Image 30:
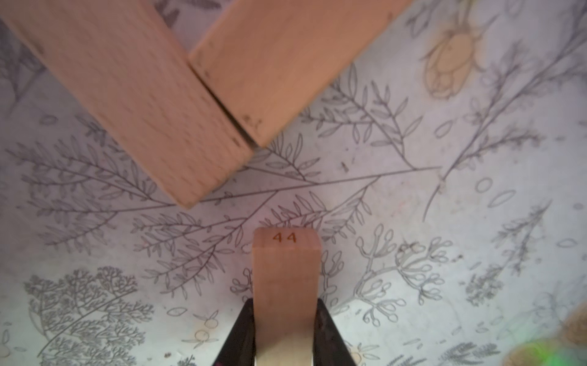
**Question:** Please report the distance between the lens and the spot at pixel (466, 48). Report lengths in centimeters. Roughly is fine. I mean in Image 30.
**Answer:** 6 cm

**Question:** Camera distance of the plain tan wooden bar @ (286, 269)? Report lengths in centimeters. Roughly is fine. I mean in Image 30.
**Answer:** 7 cm

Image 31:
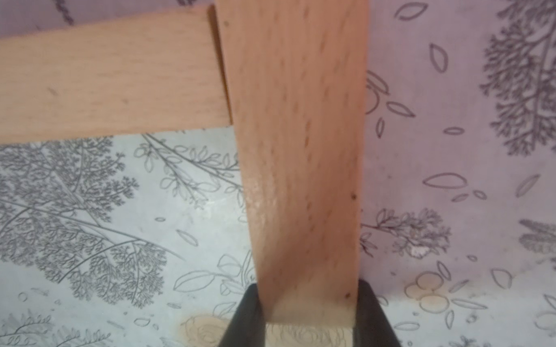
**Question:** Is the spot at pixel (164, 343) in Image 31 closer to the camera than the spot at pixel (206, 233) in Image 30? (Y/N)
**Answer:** N

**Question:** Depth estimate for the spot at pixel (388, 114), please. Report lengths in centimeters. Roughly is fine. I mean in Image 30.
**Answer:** 7 cm

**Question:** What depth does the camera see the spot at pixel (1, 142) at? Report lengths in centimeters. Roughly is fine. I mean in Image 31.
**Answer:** 8 cm

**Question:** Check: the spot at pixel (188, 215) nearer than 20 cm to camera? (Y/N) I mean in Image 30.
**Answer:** Y

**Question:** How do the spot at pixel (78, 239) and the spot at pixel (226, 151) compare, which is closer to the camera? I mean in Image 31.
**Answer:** the spot at pixel (226, 151)

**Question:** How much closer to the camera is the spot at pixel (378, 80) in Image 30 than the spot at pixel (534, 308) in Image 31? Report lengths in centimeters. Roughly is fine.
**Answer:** 2 cm

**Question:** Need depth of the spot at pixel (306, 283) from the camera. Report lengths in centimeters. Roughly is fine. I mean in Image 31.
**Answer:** 8 cm

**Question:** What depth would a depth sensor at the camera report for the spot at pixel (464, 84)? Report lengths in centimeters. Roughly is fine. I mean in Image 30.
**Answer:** 7 cm

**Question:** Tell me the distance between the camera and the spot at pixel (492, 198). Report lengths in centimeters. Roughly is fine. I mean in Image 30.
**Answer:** 8 cm

